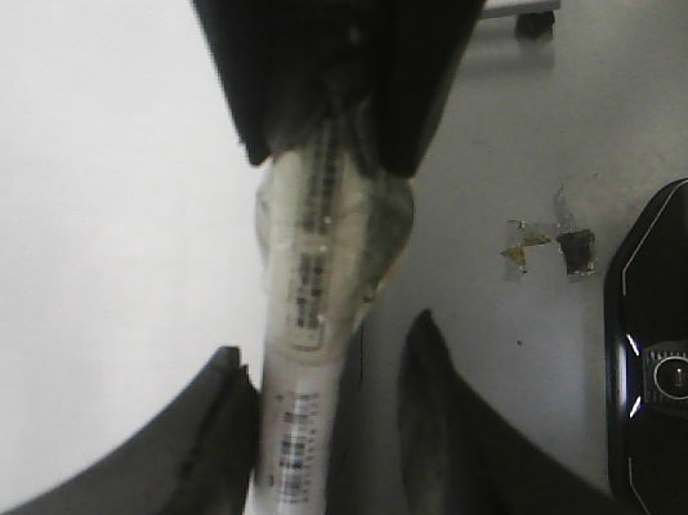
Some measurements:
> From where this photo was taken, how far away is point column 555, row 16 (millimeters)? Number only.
1063
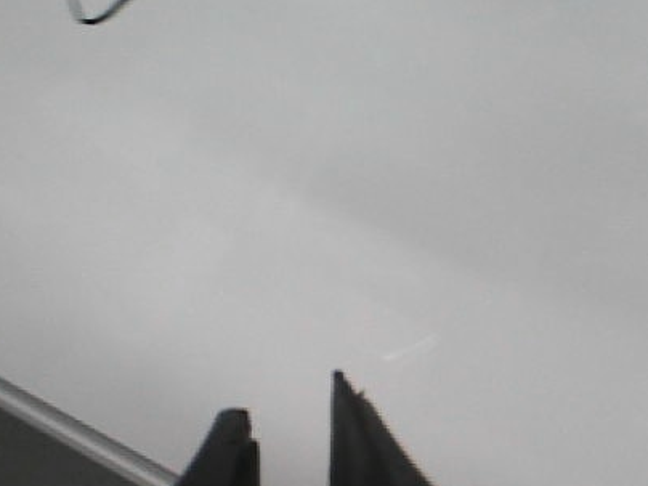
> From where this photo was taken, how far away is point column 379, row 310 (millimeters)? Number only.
315
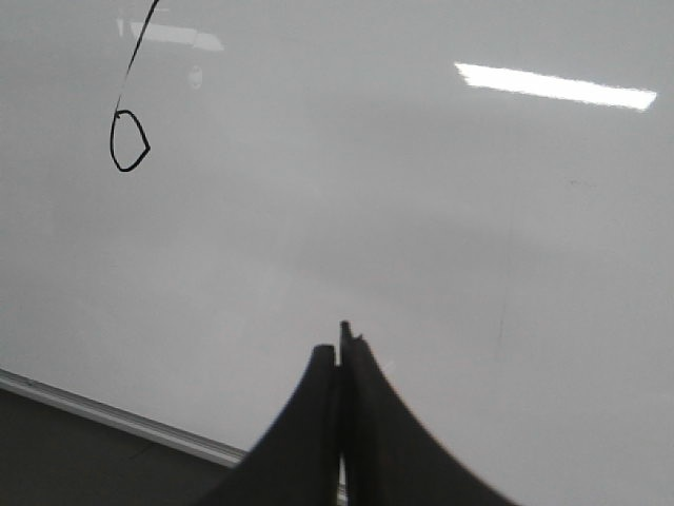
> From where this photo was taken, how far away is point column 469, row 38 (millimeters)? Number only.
285
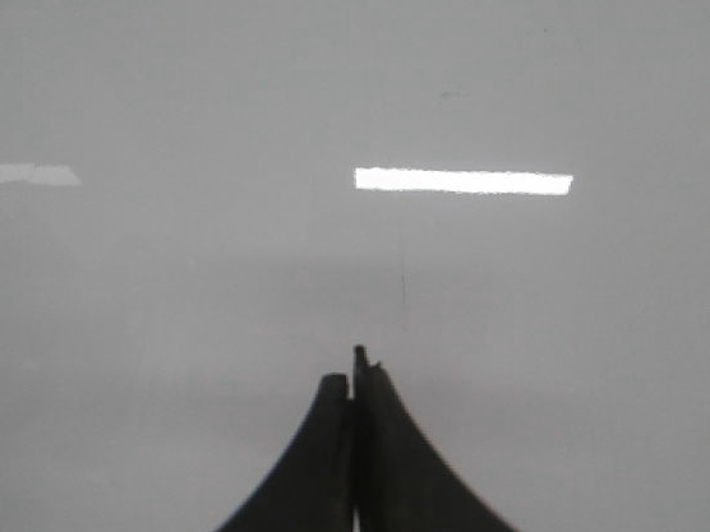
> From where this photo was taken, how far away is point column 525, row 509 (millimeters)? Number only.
316
